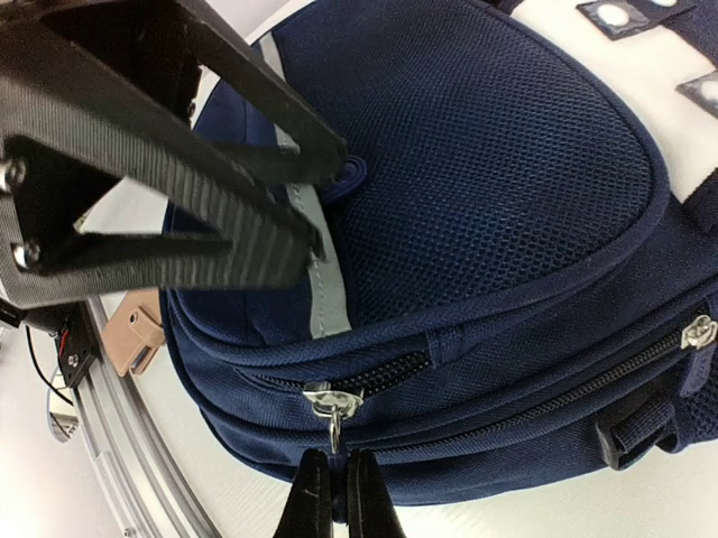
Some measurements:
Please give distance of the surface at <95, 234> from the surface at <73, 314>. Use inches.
Approximately 15.9 inches.
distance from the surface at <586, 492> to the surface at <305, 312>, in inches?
Approximately 7.7 inches.
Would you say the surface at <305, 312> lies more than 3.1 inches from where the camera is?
Yes.
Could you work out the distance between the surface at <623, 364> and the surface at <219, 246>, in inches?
Approximately 4.1 inches.
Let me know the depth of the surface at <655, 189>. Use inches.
Approximately 3.1 inches.
